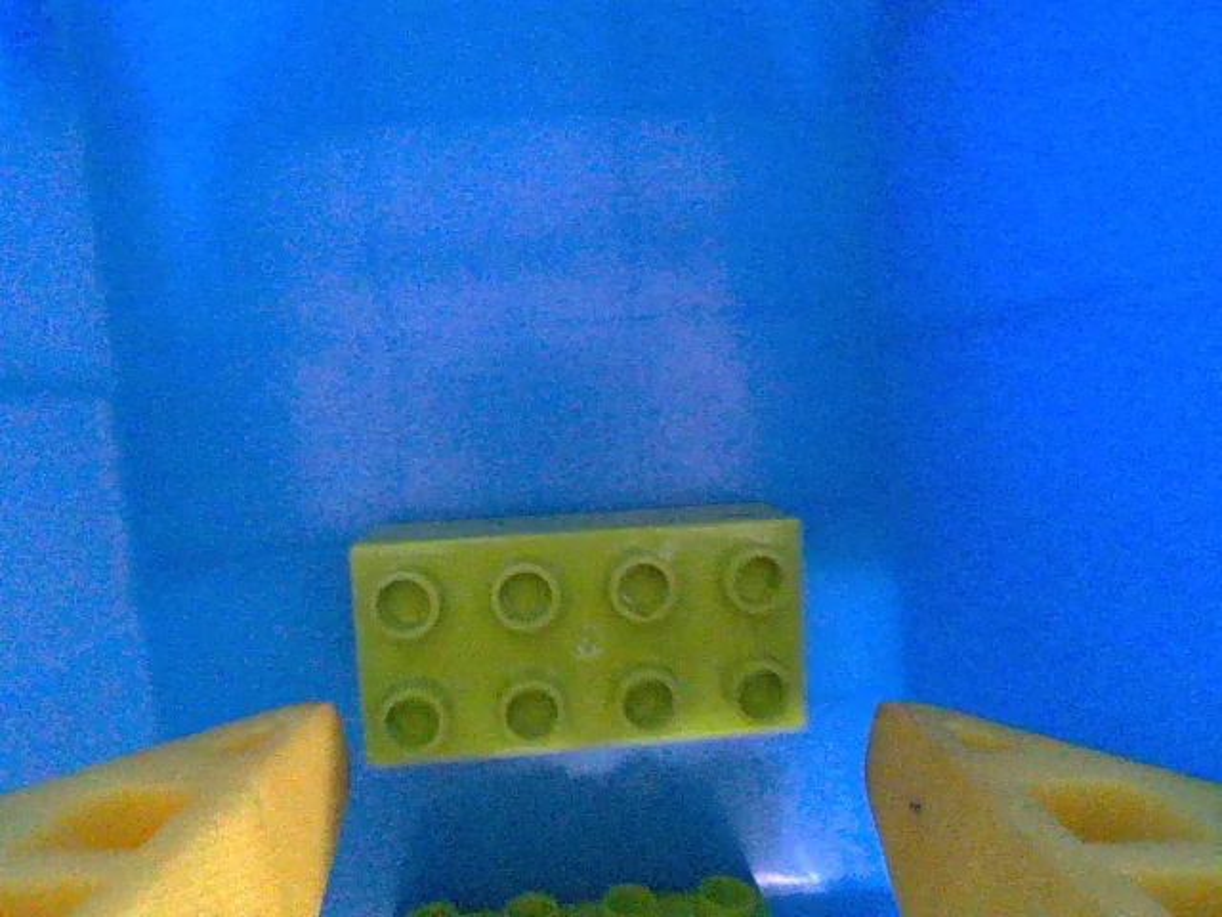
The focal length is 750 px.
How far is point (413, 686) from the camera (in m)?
0.101
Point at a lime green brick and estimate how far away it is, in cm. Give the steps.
Pixel: (646, 625)
Edge pixels: (357, 648), (800, 611)
Apparent size = √((800 - 357)² + (648 - 611)²) = 445 px
Real size ≈ 6.2 cm
Depth = focal length × real size / apparent size = 750 × 6.2 / 445 = 10.4 cm
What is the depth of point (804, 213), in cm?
12.3
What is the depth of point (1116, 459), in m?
0.082
